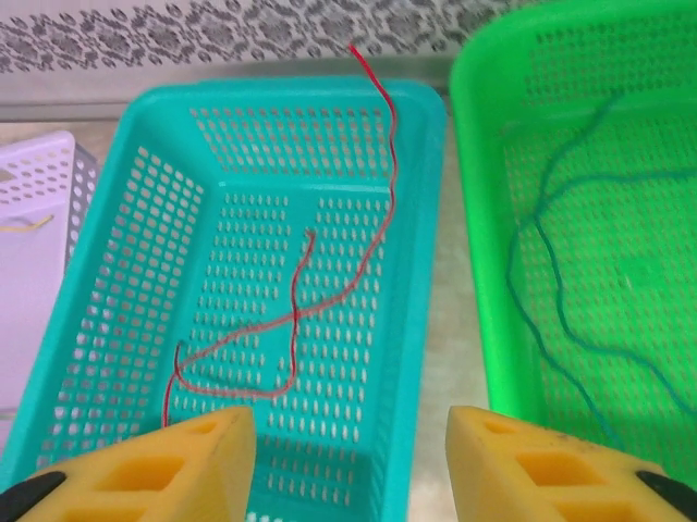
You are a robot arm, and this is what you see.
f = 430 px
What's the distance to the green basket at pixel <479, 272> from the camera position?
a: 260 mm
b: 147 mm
a
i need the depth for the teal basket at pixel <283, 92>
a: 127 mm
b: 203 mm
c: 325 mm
c
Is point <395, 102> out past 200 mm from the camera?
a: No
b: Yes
b
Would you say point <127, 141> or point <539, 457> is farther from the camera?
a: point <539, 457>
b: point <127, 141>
b
